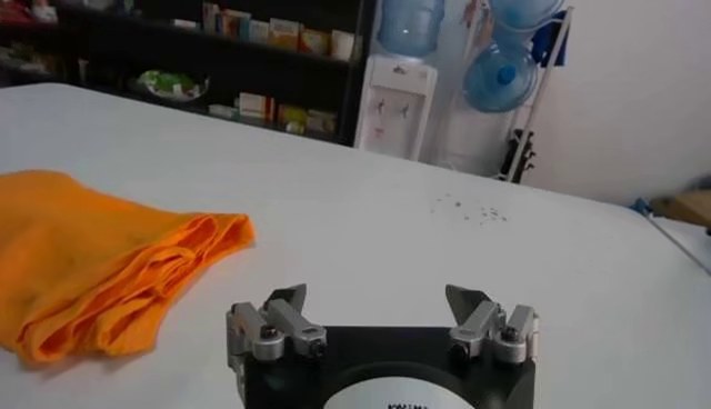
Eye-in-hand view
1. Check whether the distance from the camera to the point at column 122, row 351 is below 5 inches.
no
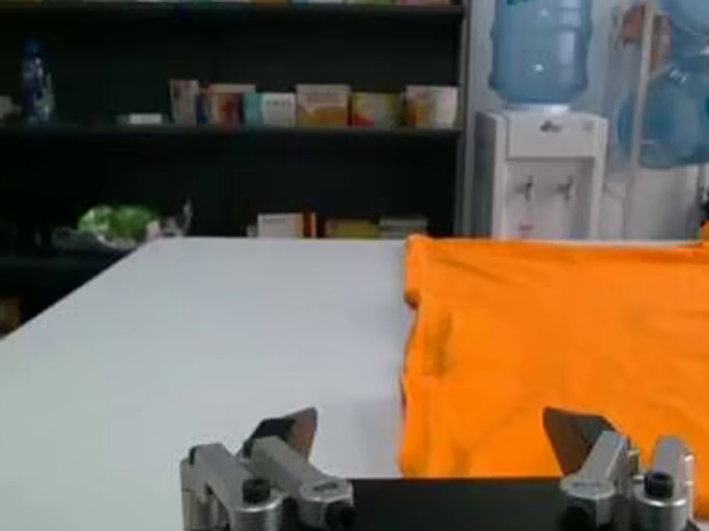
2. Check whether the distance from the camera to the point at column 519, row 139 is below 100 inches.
yes
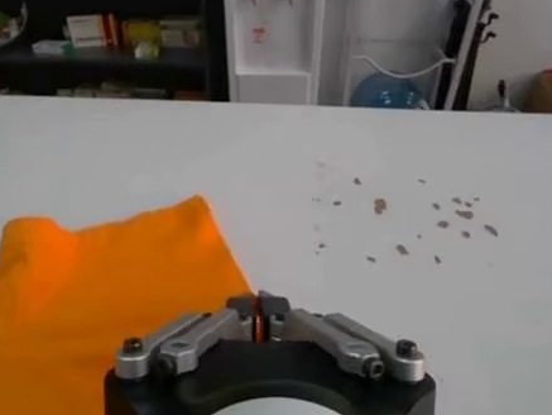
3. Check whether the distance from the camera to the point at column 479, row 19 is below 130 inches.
yes
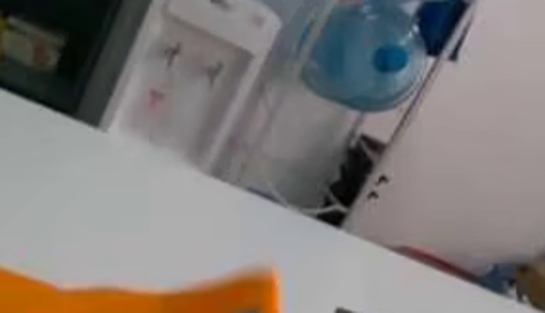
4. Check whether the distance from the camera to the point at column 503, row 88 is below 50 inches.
no
